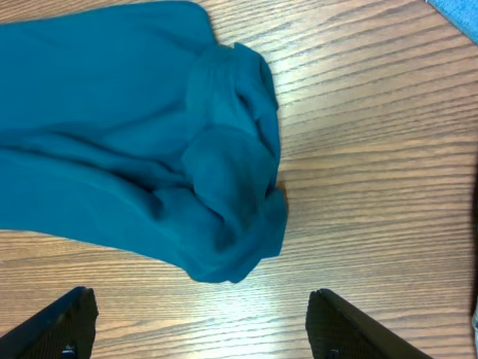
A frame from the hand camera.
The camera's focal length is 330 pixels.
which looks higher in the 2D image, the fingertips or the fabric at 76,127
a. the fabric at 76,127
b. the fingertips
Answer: a
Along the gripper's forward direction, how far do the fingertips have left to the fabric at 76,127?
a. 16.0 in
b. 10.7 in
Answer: b
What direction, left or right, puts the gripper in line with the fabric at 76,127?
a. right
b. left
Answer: b
